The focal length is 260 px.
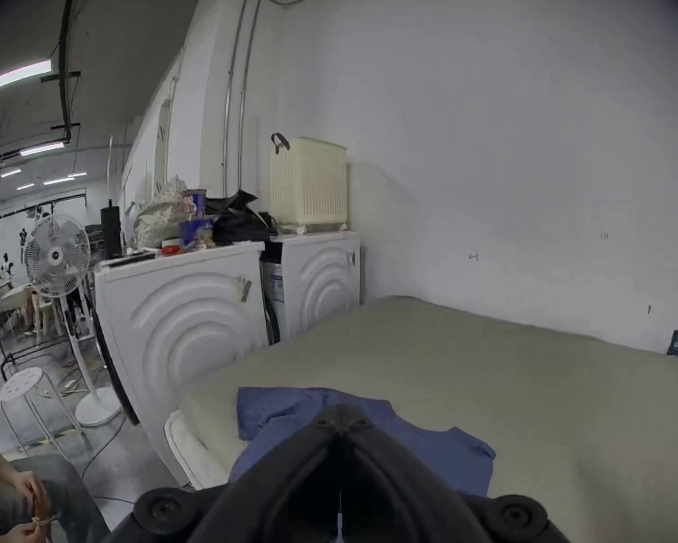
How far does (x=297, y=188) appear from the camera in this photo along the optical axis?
1185 millimetres

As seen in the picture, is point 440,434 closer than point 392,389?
Yes

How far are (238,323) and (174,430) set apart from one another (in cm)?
42.0

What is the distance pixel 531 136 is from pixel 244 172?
1750mm

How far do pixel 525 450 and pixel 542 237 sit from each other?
94.6 cm

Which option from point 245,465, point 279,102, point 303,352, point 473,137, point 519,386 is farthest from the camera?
point 279,102

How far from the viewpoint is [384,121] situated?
51.76 inches

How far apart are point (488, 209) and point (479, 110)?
0.513 metres

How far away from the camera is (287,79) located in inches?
67.13

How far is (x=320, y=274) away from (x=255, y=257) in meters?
0.351

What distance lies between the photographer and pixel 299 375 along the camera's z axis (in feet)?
2.084

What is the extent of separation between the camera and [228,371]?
64.0 centimetres

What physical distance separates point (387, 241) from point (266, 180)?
3.467 ft

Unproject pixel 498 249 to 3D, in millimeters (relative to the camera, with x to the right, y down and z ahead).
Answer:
(746, -122, 1047)

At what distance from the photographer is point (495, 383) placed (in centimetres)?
55.8

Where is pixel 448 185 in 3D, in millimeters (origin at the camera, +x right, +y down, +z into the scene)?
(536, -442, 1163)

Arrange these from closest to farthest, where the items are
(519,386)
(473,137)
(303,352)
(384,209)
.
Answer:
(519,386) < (303,352) < (473,137) < (384,209)

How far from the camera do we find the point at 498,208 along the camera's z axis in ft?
3.368

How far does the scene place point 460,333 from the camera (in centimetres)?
89.3

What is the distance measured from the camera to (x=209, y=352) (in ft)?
2.390

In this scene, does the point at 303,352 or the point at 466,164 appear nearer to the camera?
the point at 303,352

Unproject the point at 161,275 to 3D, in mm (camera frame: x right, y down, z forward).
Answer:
(-490, -2, 600)

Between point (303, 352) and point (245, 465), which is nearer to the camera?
point (245, 465)
